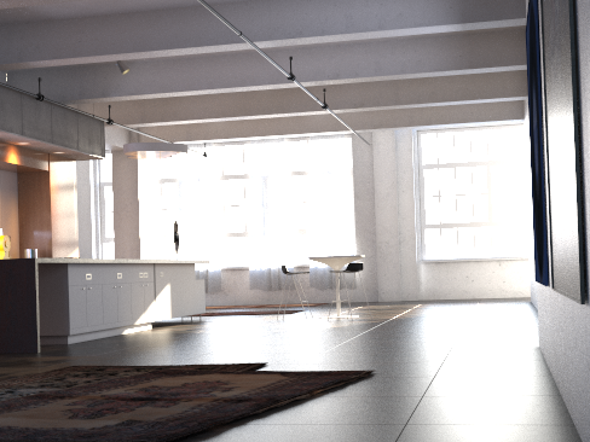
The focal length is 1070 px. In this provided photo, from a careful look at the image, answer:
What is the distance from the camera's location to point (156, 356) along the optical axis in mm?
9629

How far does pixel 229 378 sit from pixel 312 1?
6625 mm

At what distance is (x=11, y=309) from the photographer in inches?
422

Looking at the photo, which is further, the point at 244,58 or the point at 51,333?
the point at 244,58

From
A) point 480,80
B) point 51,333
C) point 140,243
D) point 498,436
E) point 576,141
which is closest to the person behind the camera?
point 576,141

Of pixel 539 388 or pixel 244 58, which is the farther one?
pixel 244 58

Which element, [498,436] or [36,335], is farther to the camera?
[36,335]

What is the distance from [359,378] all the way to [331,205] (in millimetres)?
17041

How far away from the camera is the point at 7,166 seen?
1563cm

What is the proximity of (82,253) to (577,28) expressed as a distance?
21882 millimetres

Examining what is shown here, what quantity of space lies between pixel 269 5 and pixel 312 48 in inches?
115

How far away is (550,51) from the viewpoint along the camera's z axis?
545cm

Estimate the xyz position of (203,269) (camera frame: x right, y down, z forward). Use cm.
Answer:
(-209, 112, 2434)

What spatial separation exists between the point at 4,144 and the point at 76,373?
7.96m

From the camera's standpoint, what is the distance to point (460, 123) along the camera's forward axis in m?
20.9

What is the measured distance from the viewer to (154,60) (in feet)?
52.6

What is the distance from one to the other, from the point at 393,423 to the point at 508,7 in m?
8.12

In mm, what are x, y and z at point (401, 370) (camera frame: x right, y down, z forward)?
(762, 1069, 7686)

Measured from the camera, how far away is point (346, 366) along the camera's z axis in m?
8.10

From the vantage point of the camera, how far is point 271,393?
6188 millimetres

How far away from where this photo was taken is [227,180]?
970 inches

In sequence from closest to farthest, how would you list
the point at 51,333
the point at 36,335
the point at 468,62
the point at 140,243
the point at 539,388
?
the point at 539,388, the point at 36,335, the point at 51,333, the point at 468,62, the point at 140,243

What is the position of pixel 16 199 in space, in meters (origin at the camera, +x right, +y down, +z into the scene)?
(-4.38, -0.33, 16.60)
